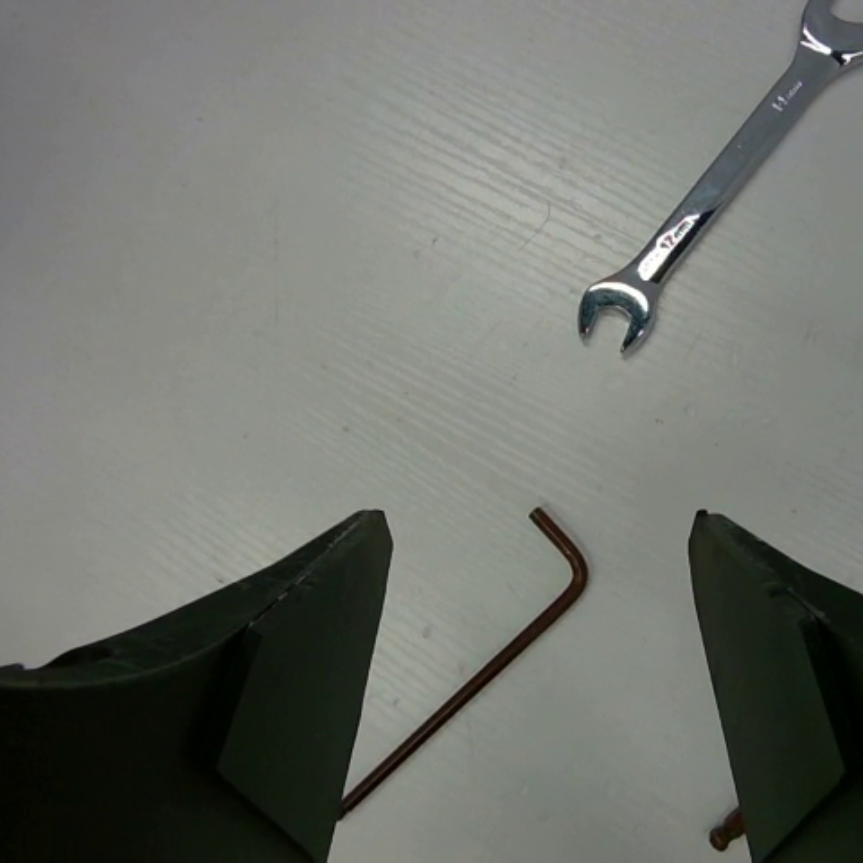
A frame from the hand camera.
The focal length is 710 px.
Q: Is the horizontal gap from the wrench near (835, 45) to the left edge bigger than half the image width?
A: yes
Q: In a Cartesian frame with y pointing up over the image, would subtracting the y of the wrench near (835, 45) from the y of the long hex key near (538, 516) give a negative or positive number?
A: negative
